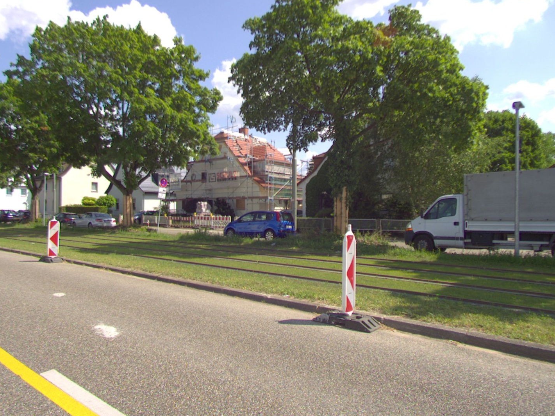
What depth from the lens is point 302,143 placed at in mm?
18766

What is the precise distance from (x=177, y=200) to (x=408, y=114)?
32.7 metres

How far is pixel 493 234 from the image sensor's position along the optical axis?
43.5ft

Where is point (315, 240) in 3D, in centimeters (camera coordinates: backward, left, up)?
(-1666, -157, -135)

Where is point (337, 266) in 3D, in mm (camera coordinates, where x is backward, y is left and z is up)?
(-10589, -1577, -1521)

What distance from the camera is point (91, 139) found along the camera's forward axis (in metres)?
25.0

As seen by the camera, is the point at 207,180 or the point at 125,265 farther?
the point at 207,180

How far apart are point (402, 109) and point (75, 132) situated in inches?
819

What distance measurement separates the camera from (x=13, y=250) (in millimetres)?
13720

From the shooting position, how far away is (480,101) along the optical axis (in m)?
13.8

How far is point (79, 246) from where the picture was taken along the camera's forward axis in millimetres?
16334

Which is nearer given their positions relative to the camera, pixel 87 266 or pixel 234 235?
pixel 87 266

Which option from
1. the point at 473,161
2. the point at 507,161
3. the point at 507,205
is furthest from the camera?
the point at 507,161

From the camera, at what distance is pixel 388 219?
2510 centimetres

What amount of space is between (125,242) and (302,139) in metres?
10.1

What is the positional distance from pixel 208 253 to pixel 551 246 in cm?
1103

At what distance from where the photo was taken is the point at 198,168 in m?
42.5

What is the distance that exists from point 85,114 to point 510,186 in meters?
23.3

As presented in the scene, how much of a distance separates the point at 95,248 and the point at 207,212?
21004 mm

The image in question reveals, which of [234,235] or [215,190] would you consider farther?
[215,190]

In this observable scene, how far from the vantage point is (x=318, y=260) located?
474 inches

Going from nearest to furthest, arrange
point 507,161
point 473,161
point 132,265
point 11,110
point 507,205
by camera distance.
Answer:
point 132,265 → point 507,205 → point 473,161 → point 11,110 → point 507,161

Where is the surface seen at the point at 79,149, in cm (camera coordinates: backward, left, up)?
(-2529, 1333, 382)
